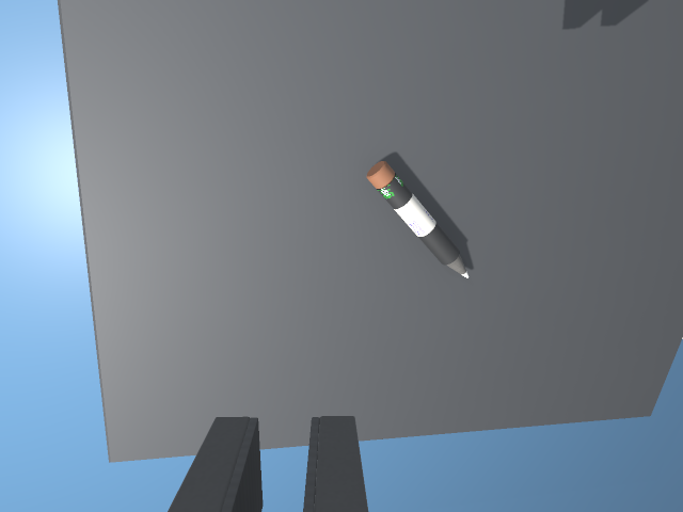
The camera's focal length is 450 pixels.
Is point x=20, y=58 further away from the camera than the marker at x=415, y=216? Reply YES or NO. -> YES.
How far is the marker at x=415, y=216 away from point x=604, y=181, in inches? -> 6.4 in.
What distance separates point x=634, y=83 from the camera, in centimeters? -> 32.3 cm.
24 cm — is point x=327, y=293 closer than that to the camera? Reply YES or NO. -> NO.
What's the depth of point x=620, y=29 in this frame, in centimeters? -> 30.6 cm.
